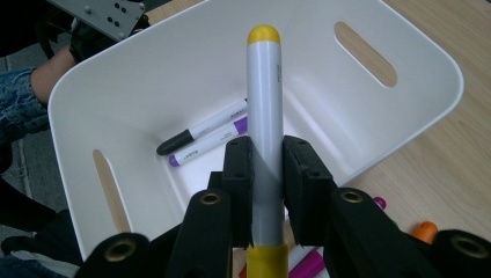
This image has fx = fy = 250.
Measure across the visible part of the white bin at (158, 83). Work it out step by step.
Real size ≈ 26.5 cm
Edges: (57, 153), (437, 47)
Size in the image = sqrt((437 - 57)^2 + (153 - 47)^2) = 395 px
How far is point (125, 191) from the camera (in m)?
0.223
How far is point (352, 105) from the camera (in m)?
0.271
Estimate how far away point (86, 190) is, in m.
0.172
